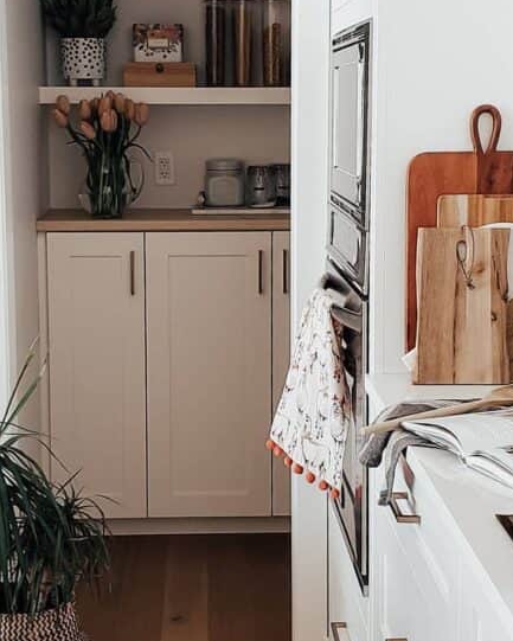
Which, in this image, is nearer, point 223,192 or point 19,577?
point 19,577

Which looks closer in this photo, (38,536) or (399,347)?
(399,347)

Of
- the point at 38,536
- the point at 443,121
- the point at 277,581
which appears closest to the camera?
the point at 443,121

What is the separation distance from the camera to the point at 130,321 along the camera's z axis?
3.72m

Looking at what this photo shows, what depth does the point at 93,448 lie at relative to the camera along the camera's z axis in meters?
3.79

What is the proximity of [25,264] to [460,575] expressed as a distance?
2164mm

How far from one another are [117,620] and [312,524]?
2.27ft

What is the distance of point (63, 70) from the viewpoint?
12.6ft

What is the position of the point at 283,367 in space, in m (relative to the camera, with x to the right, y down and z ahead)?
(0.08, 0.14, 3.75)

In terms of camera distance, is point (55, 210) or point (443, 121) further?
point (55, 210)

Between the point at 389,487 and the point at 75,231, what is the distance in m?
2.10

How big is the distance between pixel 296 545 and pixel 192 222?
1099 mm

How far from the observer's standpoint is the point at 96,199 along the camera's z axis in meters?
3.75

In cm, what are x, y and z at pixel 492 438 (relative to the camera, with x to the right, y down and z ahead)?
(31, 16, 164)

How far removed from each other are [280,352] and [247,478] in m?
0.42

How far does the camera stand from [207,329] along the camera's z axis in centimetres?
374

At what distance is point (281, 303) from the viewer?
12.2ft

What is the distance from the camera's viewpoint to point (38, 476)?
2.75 m

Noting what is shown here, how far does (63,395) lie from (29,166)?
718 mm

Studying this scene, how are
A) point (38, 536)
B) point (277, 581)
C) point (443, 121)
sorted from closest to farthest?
point (443, 121) < point (38, 536) < point (277, 581)

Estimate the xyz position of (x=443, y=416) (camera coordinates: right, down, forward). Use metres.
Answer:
(0.27, 0.14, 1.81)

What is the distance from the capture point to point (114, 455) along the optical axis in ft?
12.5

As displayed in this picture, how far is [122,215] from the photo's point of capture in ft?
12.4
